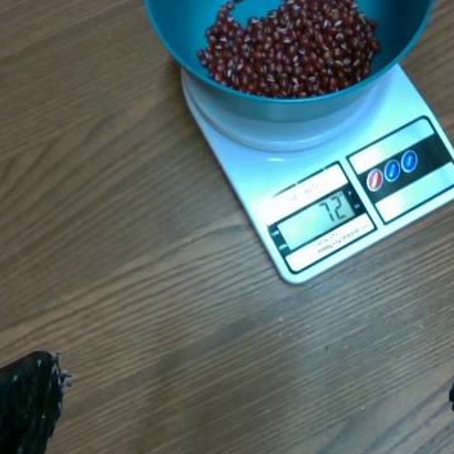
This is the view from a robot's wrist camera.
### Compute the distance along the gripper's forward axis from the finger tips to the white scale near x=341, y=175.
210 millimetres.

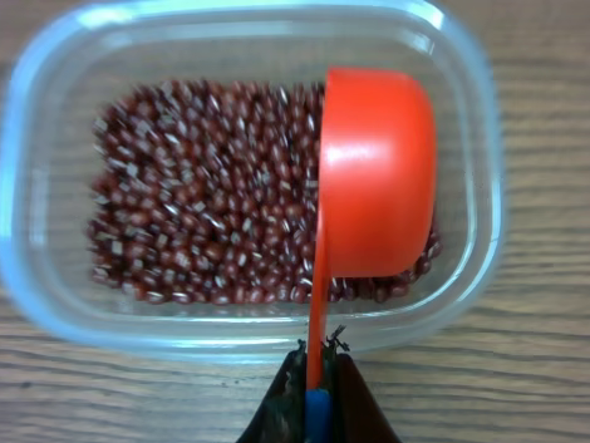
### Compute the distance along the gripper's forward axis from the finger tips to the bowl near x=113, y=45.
158 millimetres.

